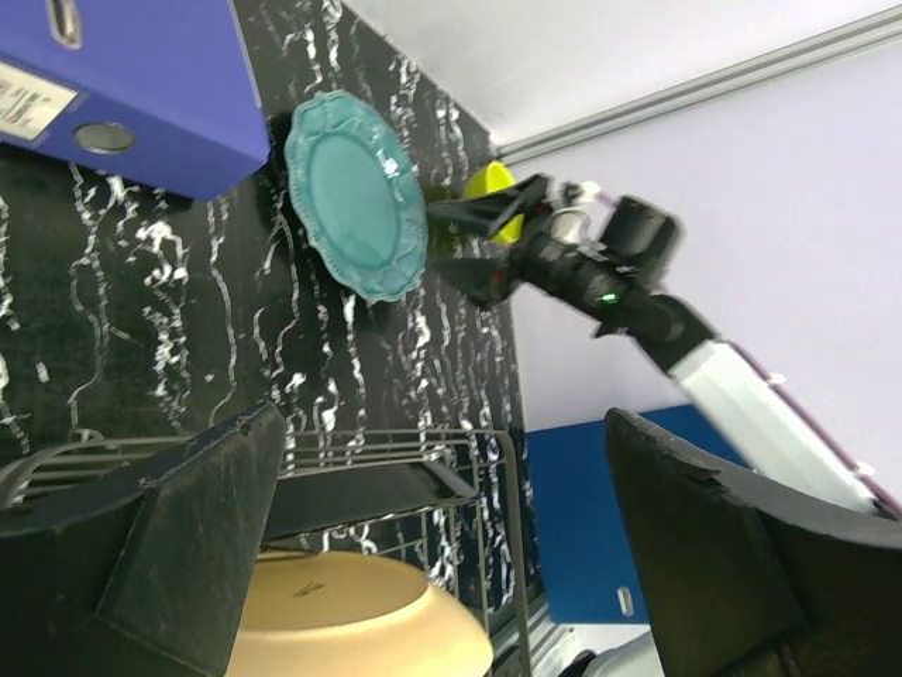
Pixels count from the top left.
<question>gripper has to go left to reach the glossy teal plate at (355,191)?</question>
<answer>yep</answer>
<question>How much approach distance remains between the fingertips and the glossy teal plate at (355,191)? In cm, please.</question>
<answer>roughly 38.5 centimeters</answer>
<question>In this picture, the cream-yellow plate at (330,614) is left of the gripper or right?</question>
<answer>left</answer>
